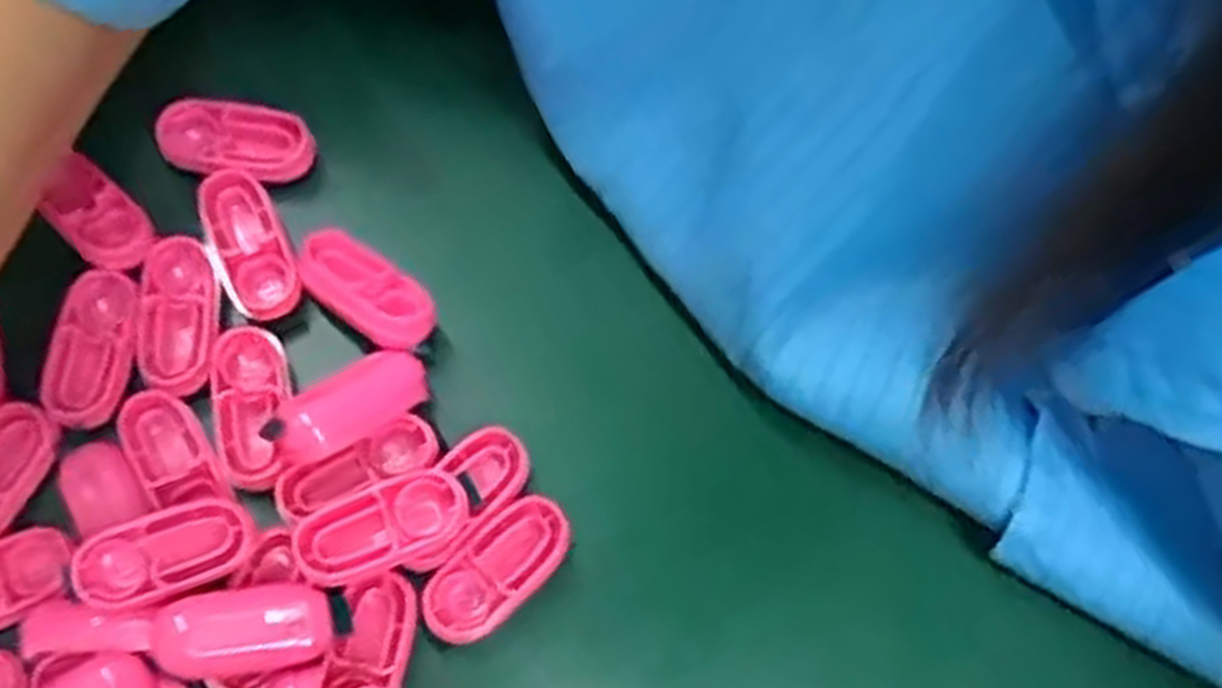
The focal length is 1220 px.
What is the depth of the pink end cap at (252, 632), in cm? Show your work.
Edge pixels: (149, 651), (333, 624)
Actual size ~ 3.5 cm
Apparent size = sqrt((333 - 149)**2 + (651 - 624)**2) = 186 px
Distance from the camera = focal length * actual size / apparent size = 1220 * 3.5 / 186 = 23.0 cm
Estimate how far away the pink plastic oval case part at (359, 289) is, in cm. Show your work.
Edge pixels: (302, 242), (430, 337)
Actual size ~ 3.3 cm
Apparent size = sqrt((430 - 302)**2 + (337 - 242)**2) = 159 px
Distance from the camera = focal length * actual size / apparent size = 1220 * 3.3 / 159 = 25.3 cm
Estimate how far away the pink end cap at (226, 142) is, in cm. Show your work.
Edge pixels: (154, 127), (317, 151)
Actual size ~ 3.7 cm
Apparent size = sqrt((317 - 154)**2 + (151 - 127)**2) = 165 px
Distance from the camera = focal length * actual size / apparent size = 1220 * 3.7 / 165 = 27.4 cm
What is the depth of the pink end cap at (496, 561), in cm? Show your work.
Edge pixels: (428, 630), (560, 506)
Actual size ~ 3.6 cm
Apparent size = sqrt((560 - 428)**2 + (630 - 506)**2) = 181 px
Distance from the camera = focal length * actual size / apparent size = 1220 * 3.6 / 181 = 24.3 cm
